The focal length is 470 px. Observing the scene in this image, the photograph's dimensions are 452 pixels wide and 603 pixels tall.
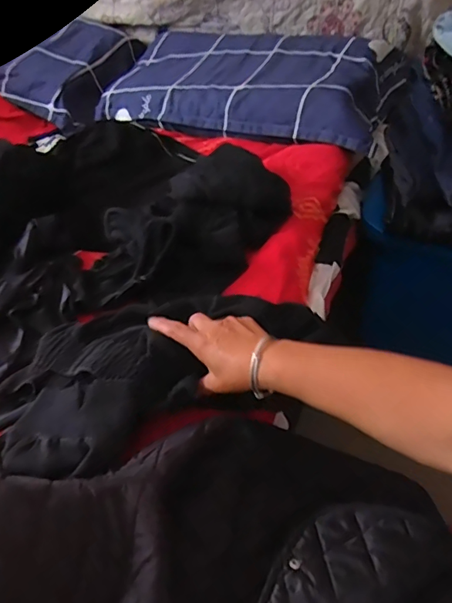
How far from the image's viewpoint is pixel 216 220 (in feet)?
2.328

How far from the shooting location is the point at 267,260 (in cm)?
67.7

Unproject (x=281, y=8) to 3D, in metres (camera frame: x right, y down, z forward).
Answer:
(0.126, -0.665, 1.067)

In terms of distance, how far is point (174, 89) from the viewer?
1003mm

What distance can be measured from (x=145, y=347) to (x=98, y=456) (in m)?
0.126

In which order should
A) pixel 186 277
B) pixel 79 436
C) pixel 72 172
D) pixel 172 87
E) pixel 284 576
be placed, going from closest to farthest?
pixel 284 576 < pixel 79 436 < pixel 186 277 < pixel 72 172 < pixel 172 87

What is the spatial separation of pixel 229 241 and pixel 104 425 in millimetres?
329

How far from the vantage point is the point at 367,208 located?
0.875 m

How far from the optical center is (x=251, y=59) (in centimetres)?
101.9

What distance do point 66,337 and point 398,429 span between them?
0.386 metres

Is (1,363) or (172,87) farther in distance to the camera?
(172,87)

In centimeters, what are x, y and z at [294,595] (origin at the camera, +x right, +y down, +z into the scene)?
(5.6, 24.1, 38.7)

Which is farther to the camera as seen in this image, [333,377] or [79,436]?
[79,436]

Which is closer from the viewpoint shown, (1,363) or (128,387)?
(128,387)

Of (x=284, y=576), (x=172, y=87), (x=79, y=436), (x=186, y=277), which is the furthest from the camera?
(x=172, y=87)

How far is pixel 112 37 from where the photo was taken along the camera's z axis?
3.739ft

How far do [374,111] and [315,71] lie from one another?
15.5 cm

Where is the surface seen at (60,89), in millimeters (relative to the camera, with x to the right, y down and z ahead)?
(-381, -488, 1079)

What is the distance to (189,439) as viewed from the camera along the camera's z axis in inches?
18.36

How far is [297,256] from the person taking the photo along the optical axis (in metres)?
0.696

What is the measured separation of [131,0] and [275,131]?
23.57 inches

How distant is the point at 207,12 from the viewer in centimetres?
113.2

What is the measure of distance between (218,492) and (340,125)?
67.5 cm
